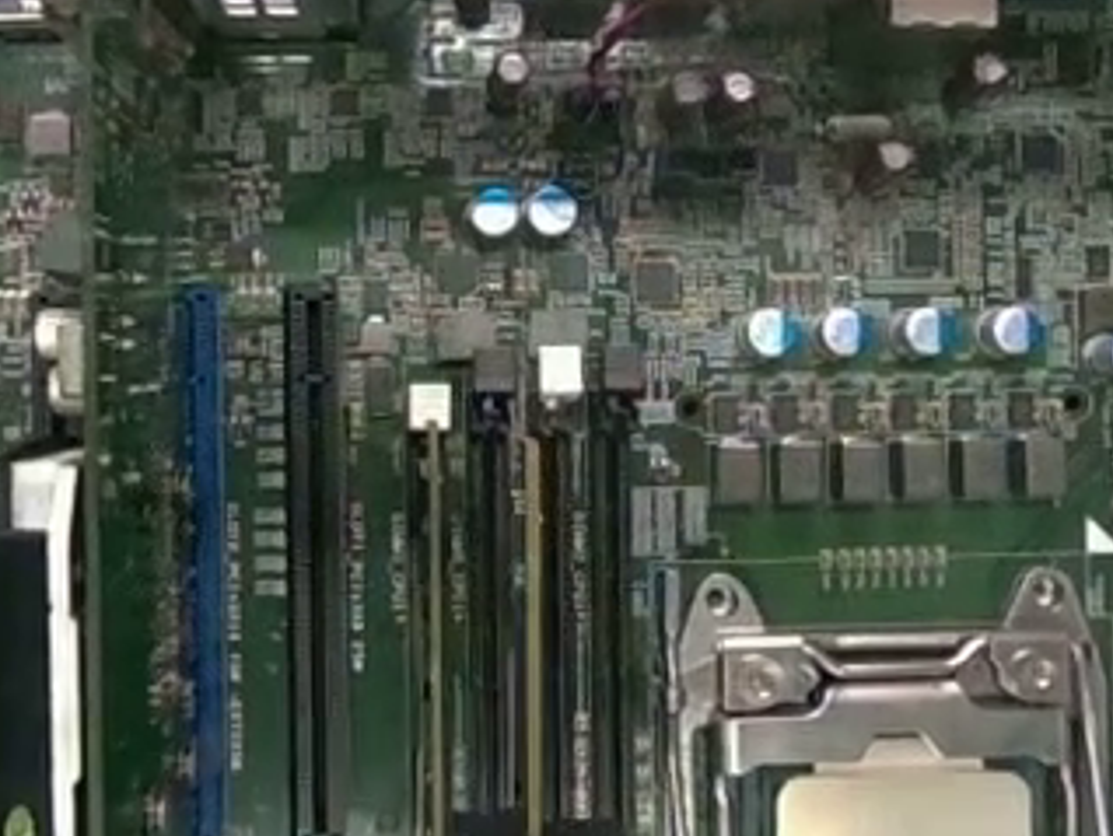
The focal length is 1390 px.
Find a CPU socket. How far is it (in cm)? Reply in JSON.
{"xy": [904, 830], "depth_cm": 22.6}
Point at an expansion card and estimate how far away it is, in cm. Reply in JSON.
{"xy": [36, 711], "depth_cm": 16.2}
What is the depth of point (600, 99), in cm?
23.4
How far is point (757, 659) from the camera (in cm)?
23.0
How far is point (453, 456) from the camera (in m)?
0.230
